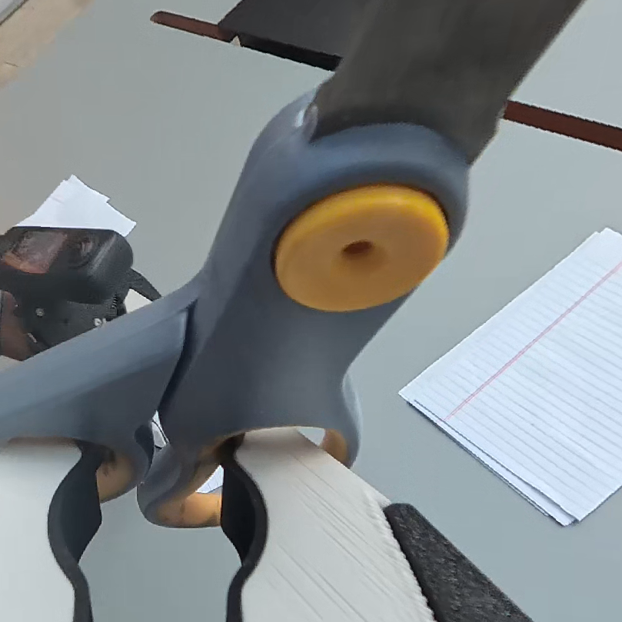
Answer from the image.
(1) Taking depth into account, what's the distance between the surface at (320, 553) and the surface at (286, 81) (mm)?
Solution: 703 mm
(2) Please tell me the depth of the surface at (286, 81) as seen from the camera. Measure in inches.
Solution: 28.9 in
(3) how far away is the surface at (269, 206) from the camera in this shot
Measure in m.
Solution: 0.072 m
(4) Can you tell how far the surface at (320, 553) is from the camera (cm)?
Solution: 8.4 cm
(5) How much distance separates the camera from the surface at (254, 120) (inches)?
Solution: 27.9 in
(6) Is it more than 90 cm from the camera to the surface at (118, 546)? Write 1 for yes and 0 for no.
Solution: 0
